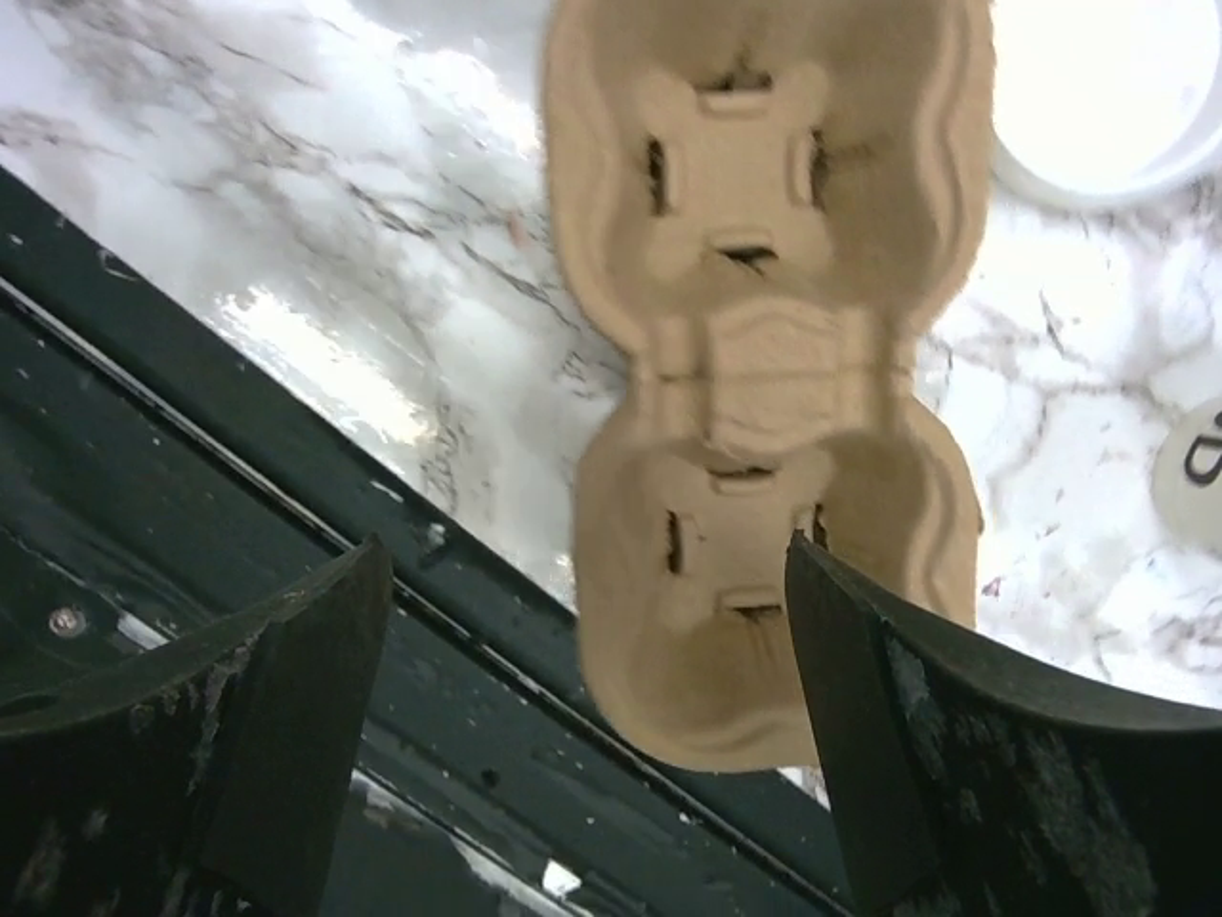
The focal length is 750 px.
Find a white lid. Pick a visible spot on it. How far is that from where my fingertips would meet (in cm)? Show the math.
Where the fingertips would meet: at (585, 562), depth: about 14.9 cm
White lid: at (1186, 486), depth: about 26.3 cm
Ahead = object depth - fingertip depth = 26.3 - 14.9 = 11.4 cm
Right of the fingertips: about 20.9 cm
Down from the fingertips: about -1.1 cm
Distance = sqrt(ahead^2 + right^2 + down^2) = sqrt(11.4^2 + 20.9^2 + (-1.1)^2) = 23.8 cm
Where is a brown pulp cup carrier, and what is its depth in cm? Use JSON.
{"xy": [770, 163], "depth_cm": 21.1}
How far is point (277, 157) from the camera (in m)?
0.24
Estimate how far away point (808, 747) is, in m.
0.20
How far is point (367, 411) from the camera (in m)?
0.26
